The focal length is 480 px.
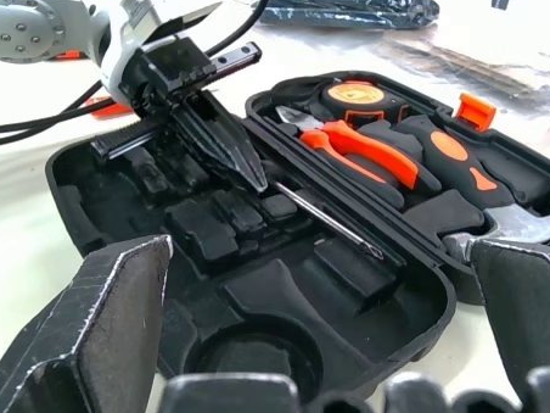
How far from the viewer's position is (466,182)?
0.303 metres

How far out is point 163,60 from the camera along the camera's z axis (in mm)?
274

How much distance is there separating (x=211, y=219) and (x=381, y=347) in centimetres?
11.7

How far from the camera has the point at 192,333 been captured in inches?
8.26

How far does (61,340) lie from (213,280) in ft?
0.634

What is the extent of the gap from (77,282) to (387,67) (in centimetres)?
50.0

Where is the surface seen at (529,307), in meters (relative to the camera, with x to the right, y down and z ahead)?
(0.042, 0.017, 0.076)

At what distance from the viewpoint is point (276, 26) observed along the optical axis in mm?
613

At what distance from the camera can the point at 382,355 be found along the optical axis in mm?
214

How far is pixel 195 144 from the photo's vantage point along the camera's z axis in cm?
30.6

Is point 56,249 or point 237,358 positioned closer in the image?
point 237,358

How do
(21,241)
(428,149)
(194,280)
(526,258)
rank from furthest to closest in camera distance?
(428,149) → (21,241) → (194,280) → (526,258)

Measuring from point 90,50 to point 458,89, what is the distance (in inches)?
13.56

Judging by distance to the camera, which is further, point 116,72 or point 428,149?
point 428,149

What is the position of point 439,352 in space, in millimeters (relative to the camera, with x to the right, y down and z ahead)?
(83, 73, 232)

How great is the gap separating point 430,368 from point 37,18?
0.937 feet

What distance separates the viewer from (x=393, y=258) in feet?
0.829

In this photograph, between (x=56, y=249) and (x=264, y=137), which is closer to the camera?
(x=56, y=249)

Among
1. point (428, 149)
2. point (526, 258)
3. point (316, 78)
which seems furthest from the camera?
point (316, 78)

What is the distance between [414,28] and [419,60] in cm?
8.3

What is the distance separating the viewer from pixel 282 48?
55.6 centimetres

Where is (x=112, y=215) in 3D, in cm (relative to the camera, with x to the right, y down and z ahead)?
(-9.7, 0.5, 29.1)

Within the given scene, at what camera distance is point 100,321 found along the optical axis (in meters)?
0.063
